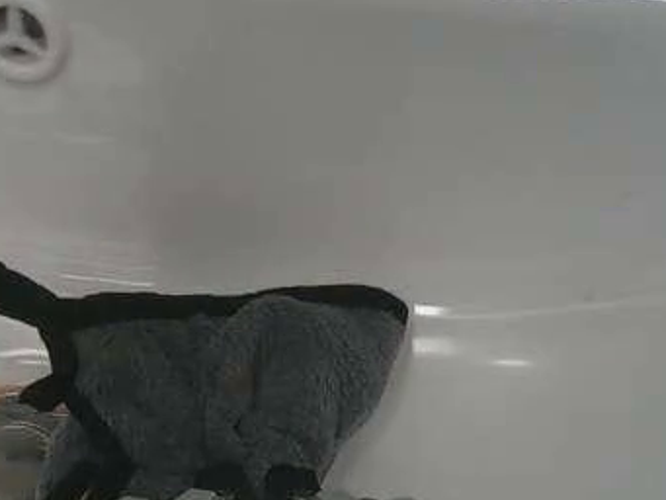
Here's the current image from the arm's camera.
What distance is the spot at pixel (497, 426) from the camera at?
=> Approximately 0.262 m
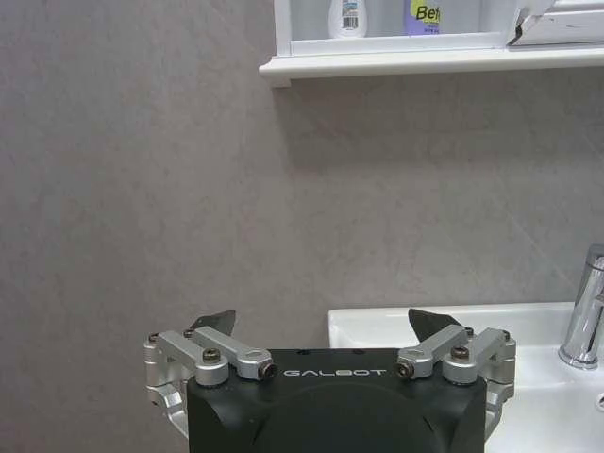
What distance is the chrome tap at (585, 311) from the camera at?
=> Approximately 0.549 m
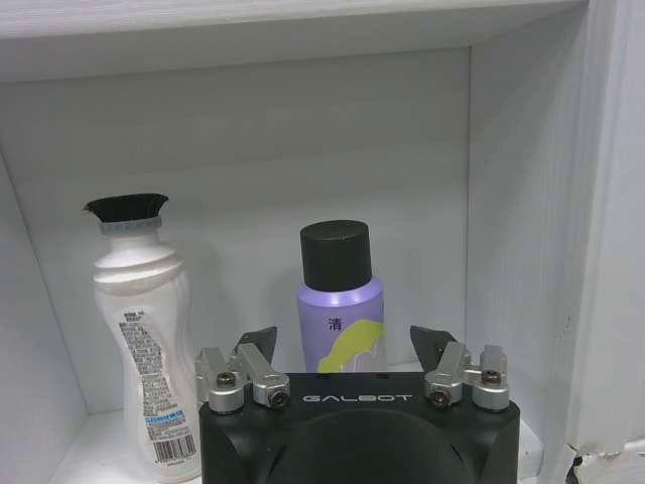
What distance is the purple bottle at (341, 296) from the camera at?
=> Approximately 0.186 m
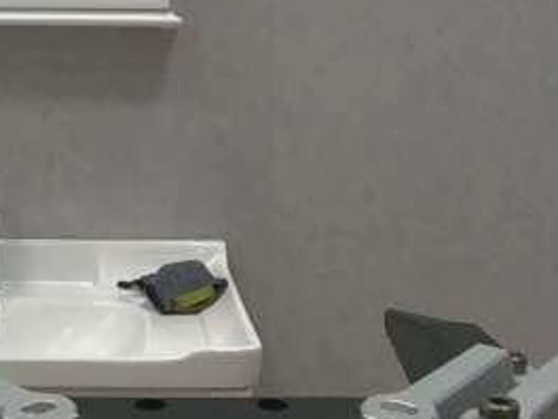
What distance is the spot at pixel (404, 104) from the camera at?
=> Approximately 1.457 m
